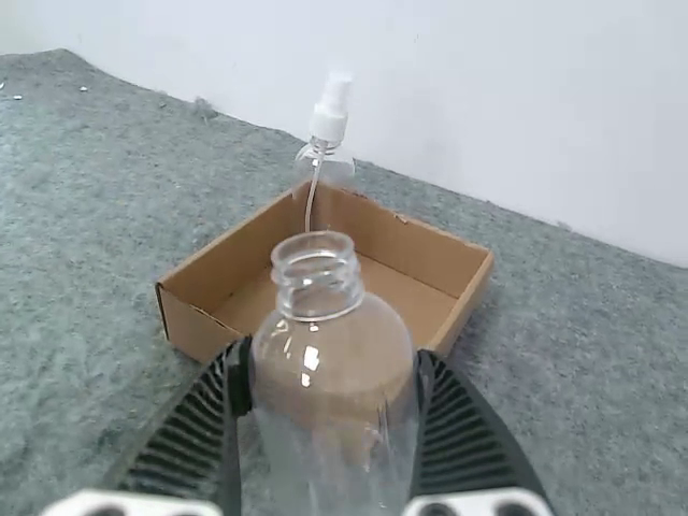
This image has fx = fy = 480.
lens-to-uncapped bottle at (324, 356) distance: 11.1 centimeters.
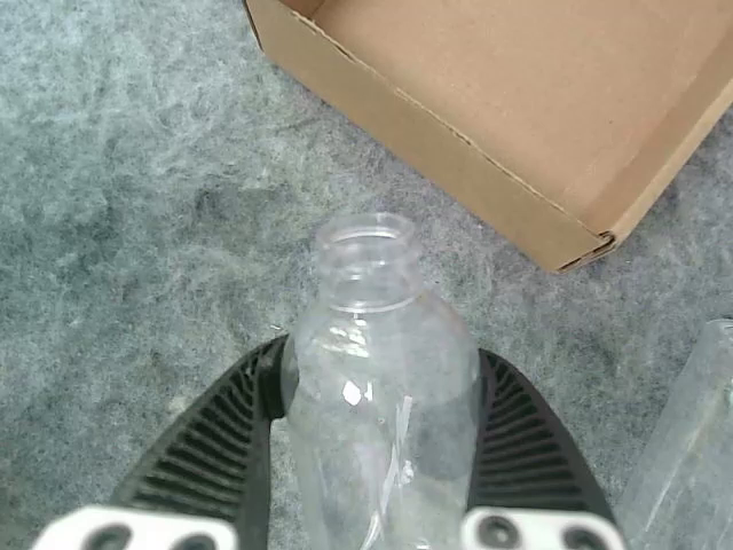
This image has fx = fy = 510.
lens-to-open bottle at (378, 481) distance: 12.7 centimeters.
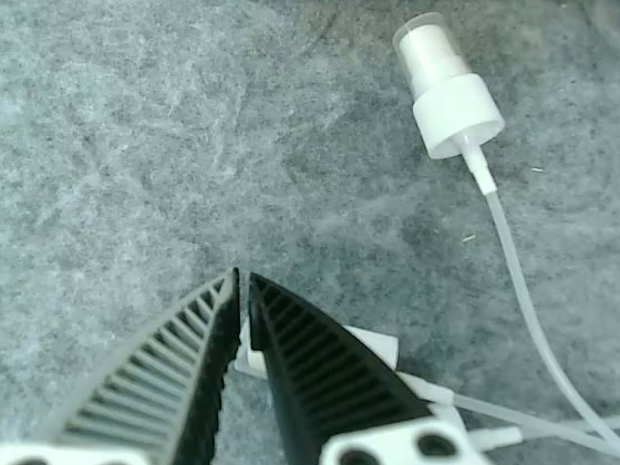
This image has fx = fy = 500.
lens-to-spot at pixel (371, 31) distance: 19.5 centimeters.
